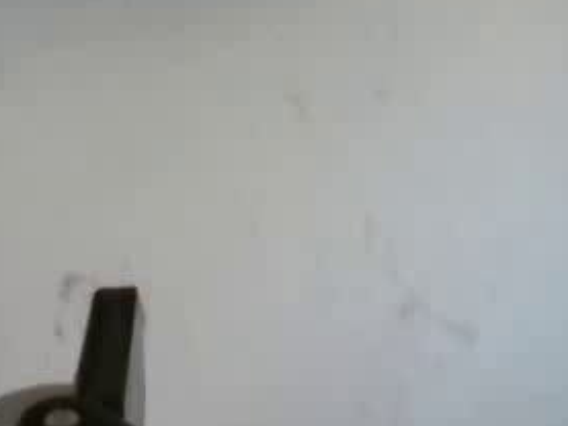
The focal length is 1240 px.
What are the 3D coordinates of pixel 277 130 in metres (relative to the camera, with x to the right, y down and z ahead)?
(-0.002, -0.031, 0.468)

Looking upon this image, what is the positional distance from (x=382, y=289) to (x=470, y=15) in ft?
0.36

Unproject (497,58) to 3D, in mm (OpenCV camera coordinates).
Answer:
(80, -58, 470)

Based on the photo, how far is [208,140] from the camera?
468 mm

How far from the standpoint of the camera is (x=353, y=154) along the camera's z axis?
1.527 ft

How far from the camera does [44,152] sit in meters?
0.47

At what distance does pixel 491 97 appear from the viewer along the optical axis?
467 mm

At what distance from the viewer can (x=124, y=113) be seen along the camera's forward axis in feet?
1.55

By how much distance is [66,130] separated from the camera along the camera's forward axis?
471 millimetres

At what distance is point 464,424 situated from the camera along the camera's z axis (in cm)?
44.9

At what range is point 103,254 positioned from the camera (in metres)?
0.46

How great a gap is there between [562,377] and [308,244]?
0.10m

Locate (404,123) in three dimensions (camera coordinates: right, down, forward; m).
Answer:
(0.045, -0.033, 0.467)

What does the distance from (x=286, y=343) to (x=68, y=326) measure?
8.0 centimetres

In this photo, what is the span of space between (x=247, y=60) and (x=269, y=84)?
0.043ft

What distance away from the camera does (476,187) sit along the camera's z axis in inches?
18.19

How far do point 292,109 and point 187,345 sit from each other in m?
0.10

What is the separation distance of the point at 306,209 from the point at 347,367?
5.9 centimetres
